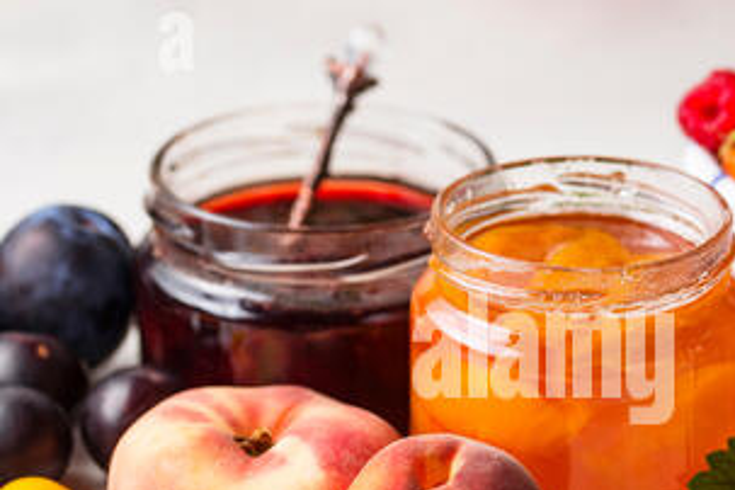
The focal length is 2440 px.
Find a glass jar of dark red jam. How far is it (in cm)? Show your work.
Location: (294, 272)
Edge pixels: (144, 355), (464, 132)
Span in the image = √((464 − 144)² + (355 − 132)²) = 390 px
Actual span ≈ 9.5 cm
Depth = focal length × actual span ÷ span in the image = 2440 × 9.5 ÷ 390 = 59.4 cm
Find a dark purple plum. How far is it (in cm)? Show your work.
Location: (122, 406)
Edge pixels: (83, 442), (161, 369)
Span in the image = √((161 − 83)² + (442 − 369)²) = 107 px
Actual span ≈ 2.6 cm
Depth = focal length × actual span ÷ span in the image = 2440 × 2.6 ÷ 107 = 59.3 cm
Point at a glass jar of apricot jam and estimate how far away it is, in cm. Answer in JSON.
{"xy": [588, 352], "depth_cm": 52.4}
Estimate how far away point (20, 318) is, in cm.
64.1
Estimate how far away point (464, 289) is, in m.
0.54
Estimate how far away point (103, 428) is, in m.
0.59
